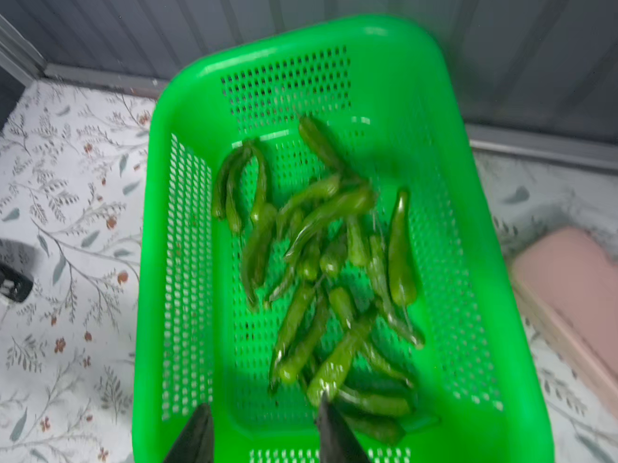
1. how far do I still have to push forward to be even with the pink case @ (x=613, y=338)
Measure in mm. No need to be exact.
118 millimetres.
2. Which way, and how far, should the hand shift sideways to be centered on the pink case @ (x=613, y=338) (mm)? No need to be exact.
Right 253 millimetres.
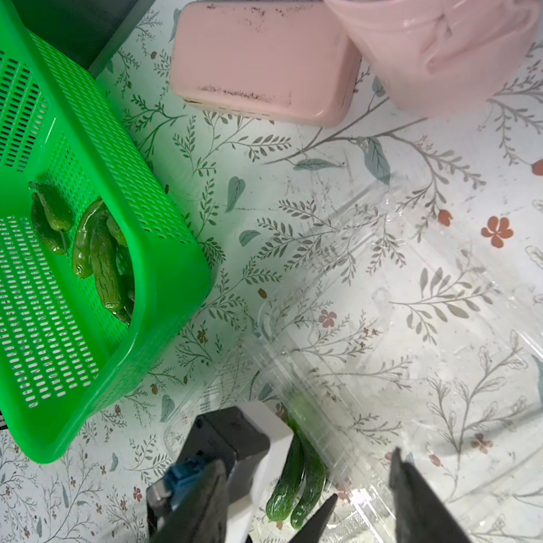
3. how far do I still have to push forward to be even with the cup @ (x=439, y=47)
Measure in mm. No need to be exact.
111 millimetres.
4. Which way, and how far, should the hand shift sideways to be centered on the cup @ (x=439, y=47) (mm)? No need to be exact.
Right 52 millimetres.
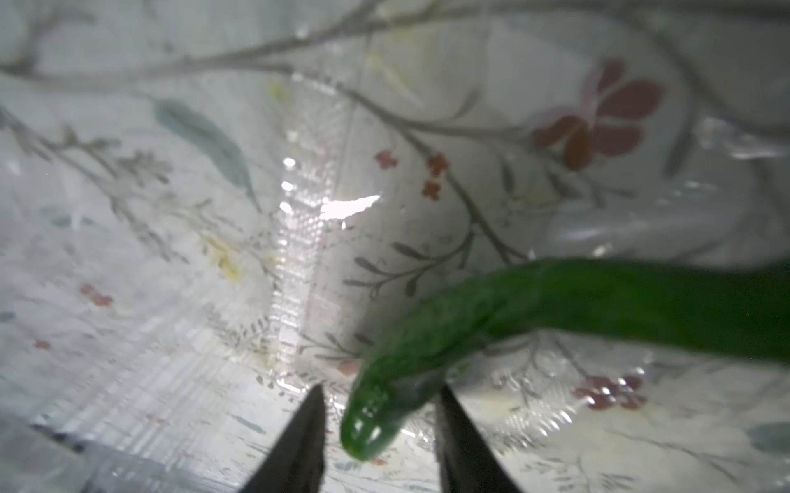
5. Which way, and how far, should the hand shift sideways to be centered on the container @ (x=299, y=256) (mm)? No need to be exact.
Left 23 millimetres.
